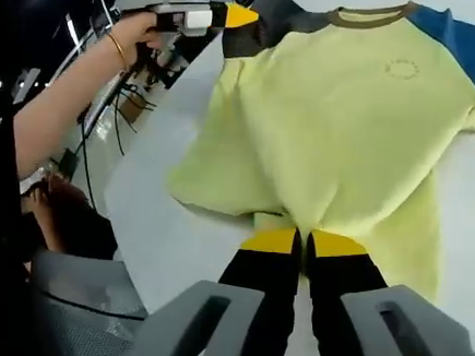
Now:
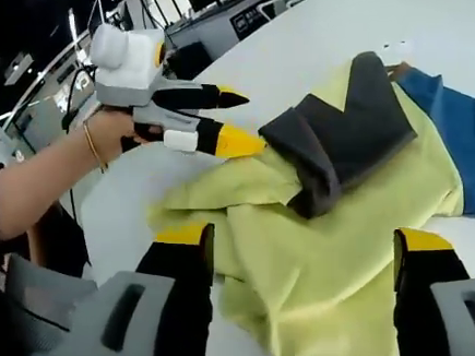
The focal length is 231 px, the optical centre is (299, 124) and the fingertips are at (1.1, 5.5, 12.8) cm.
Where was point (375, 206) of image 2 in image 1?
[400, 124]
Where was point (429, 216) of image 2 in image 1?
[456, 132]
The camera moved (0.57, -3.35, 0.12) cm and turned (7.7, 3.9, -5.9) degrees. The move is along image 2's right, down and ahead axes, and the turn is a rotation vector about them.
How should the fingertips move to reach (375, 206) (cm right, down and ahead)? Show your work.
Same point in image 1: (400, 124)
Lens distortion: too large to triangulate
Depth by eye ≈ 17.2 cm
Right of the camera ≈ 6.2 cm
Down from the camera ≈ 6.7 cm
Offset = (right, down, depth) - fingertips = (6.2, 6.7, 17.2) - (1.1, 5.5, 12.8) = (5.1, 1.2, 4.4) cm
If I closed now, would that point be between the fingertips? no
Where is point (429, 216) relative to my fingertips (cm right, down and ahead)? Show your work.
Same point in image 1: (456, 132)
Lens distortion: too large to triangulate
Depth by eye ≈ 13.9 cm
Right of the camera ≈ 9.5 cm
Down from the camera ≈ 6.8 cm
Offset = (right, down, depth) - fingertips = (9.5, 6.8, 13.9) - (1.1, 5.5, 12.8) = (8.4, 1.3, 1.1) cm
If I closed now, would that point be between the fingertips? no
